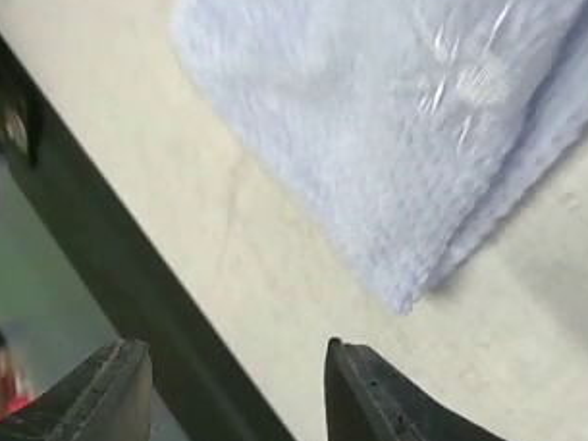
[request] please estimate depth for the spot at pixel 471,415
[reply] About 0.250 m from the camera.
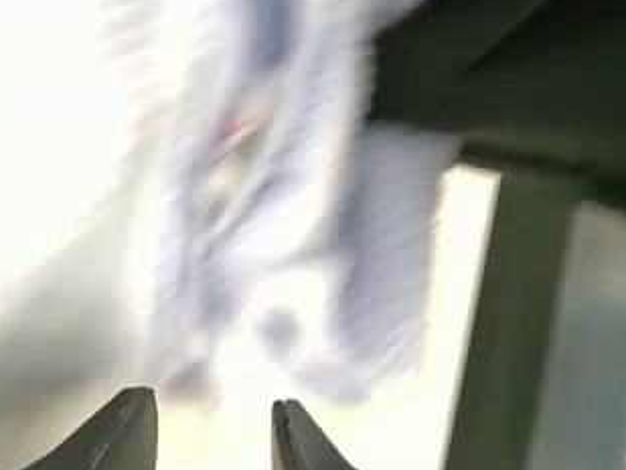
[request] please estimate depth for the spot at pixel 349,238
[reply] About 0.200 m from the camera.
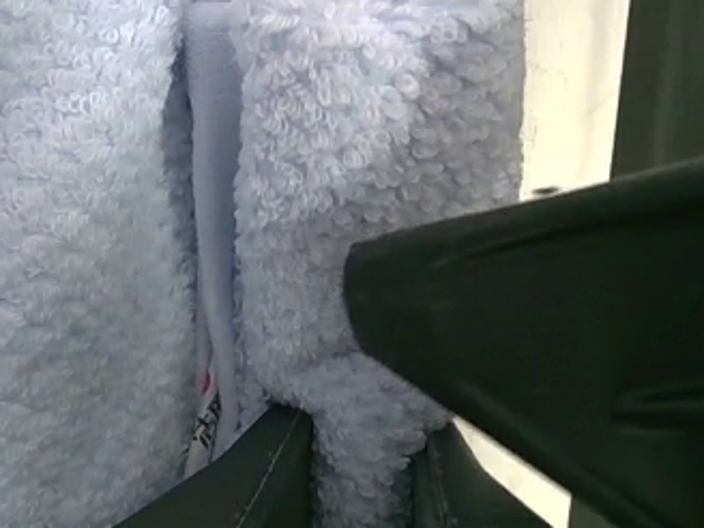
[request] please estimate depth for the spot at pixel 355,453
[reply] About 0.112 m from the camera.
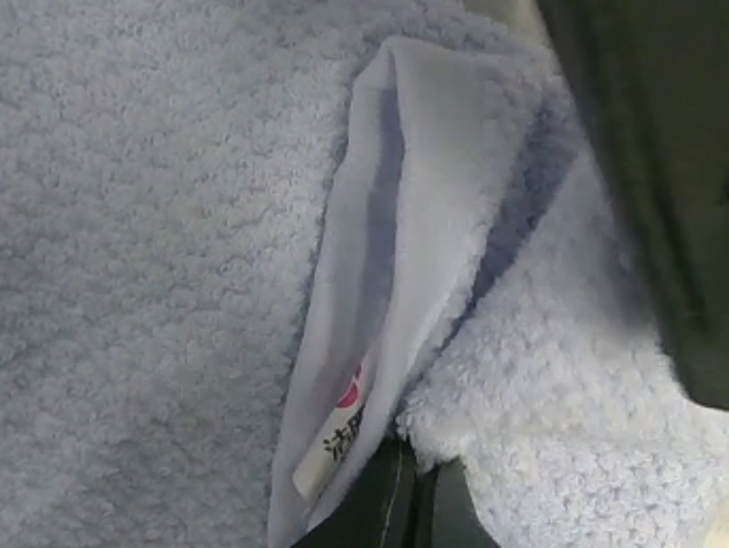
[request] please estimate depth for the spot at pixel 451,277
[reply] About 0.144 m from the camera.
